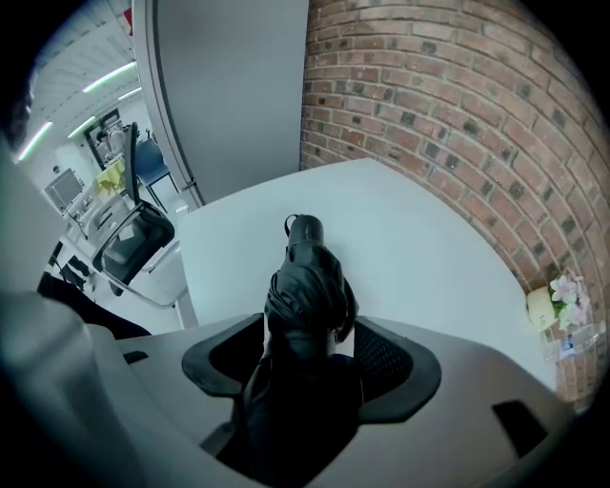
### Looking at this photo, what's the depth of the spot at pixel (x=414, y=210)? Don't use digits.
twenty-eight centimetres

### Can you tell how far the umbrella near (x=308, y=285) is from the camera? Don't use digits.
nine centimetres

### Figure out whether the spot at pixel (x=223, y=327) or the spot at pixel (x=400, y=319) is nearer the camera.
the spot at pixel (x=223, y=327)

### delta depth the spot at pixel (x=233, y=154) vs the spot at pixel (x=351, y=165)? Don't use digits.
six centimetres

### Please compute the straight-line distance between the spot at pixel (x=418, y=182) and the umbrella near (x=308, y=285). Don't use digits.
fifty-one centimetres

